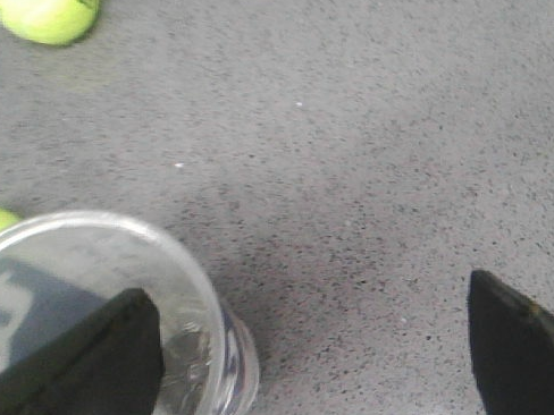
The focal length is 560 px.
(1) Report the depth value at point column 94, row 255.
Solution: ~160 mm.
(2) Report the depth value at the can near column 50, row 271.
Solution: ~160 mm.
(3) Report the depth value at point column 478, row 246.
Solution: ~352 mm.
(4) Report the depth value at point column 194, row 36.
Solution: ~399 mm.
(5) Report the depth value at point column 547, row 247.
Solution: ~352 mm.
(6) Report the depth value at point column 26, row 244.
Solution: ~148 mm.
